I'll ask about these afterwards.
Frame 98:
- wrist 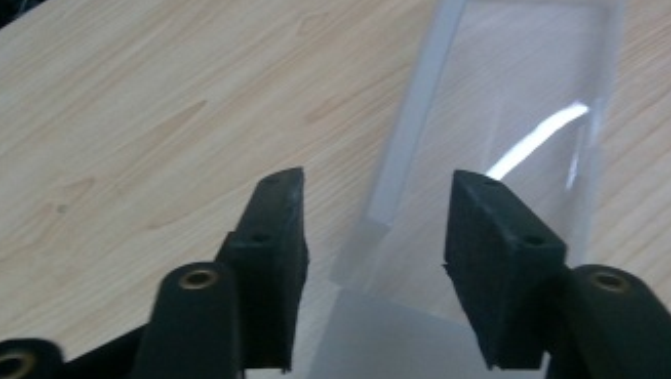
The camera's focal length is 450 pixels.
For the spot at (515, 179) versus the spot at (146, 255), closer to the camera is the spot at (515, 179).
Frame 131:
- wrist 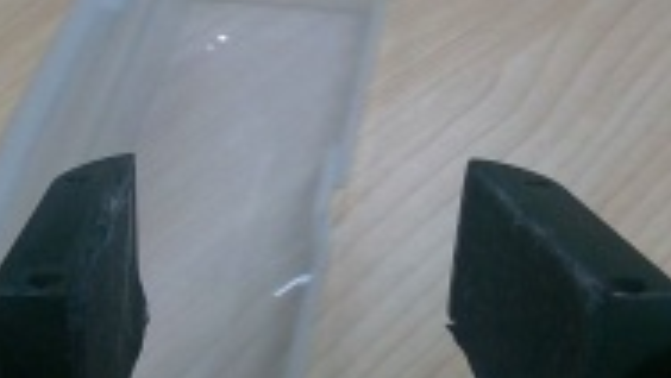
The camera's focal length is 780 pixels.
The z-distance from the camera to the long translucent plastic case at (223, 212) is 22.5 cm.
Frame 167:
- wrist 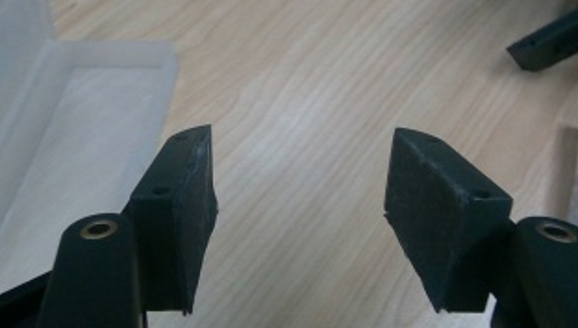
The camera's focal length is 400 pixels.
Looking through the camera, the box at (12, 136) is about 20.0 cm away.
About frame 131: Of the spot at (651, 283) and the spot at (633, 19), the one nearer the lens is the spot at (651, 283).
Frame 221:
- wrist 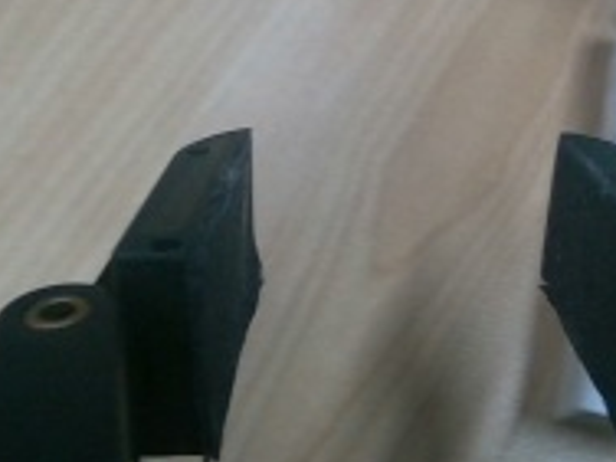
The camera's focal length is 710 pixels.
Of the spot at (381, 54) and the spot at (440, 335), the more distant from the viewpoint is the spot at (381, 54).
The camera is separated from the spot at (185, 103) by 16.1 cm.
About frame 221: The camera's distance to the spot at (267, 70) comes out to 16.3 cm.
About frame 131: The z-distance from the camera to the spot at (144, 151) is 23.7 cm.
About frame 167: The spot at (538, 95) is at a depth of 21.7 cm.
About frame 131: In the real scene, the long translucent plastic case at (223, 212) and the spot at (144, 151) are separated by 3.5 cm, point to point.
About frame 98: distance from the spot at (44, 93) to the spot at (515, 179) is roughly 28.6 cm
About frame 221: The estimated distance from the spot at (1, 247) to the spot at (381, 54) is 9.3 cm.
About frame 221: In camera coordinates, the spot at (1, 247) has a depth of 15.2 cm.
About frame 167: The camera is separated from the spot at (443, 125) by 21.0 cm.
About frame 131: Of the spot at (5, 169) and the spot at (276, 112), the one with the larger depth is the spot at (276, 112).
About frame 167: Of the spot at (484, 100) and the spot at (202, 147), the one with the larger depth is the spot at (484, 100).
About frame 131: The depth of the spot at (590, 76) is 25.0 cm.
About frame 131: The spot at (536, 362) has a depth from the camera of 8.8 cm.
